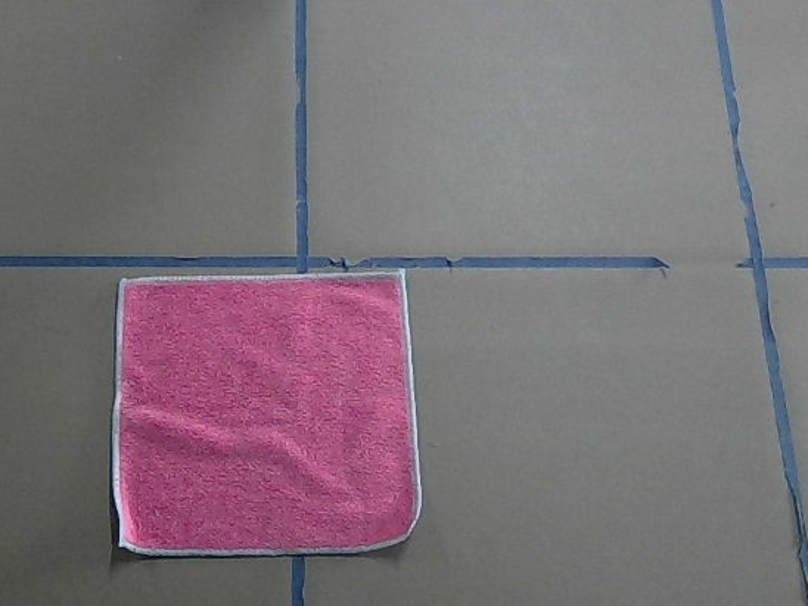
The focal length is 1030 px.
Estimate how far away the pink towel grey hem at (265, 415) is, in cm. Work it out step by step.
Edge pixels: (262, 275), (268, 555)
Real size ≈ 24.1 cm
Apparent size = √((268 - 262)² + (555 - 275)²) = 280 px
Depth = focal length · real size / apparent size = 1030 · 24.1 / 280 = 88.7 cm
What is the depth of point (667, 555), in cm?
81.2
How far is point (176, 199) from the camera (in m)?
0.92
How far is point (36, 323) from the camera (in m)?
0.88
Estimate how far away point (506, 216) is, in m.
0.92
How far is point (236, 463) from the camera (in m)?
0.83
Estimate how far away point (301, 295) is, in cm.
88.2
